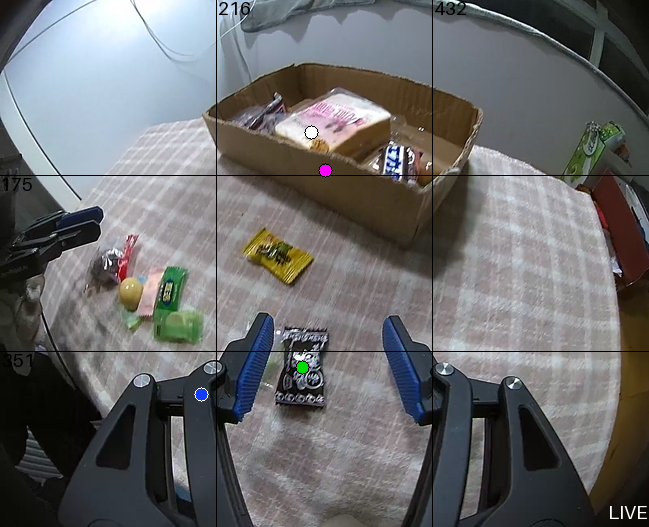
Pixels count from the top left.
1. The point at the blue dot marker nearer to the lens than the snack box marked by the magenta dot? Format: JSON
{"answer": true}
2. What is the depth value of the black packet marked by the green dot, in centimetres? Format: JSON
{"answer_cm": 13.5}
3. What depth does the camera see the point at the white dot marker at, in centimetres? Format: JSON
{"answer_cm": 20.4}
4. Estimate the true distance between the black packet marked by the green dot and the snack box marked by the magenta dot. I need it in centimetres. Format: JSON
{"answer_cm": 12.6}
